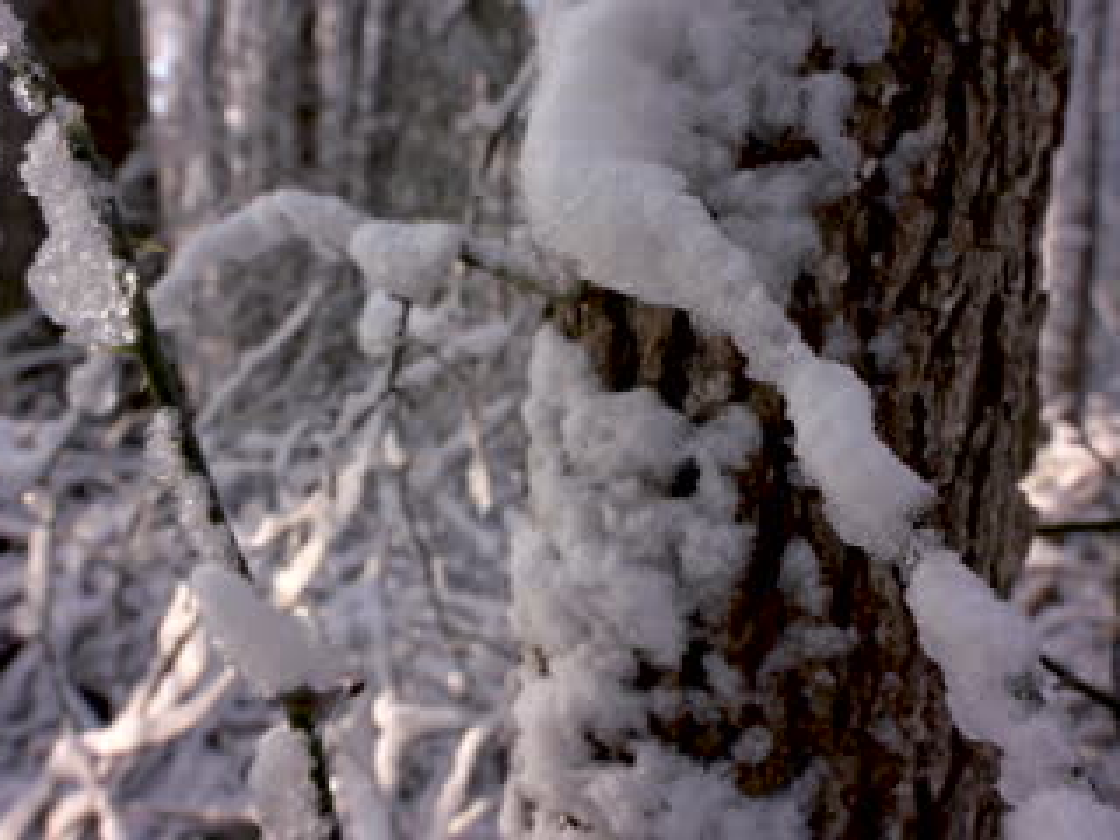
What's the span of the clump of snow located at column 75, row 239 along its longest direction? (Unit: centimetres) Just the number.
6.6
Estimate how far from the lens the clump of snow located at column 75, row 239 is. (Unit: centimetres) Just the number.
29.0
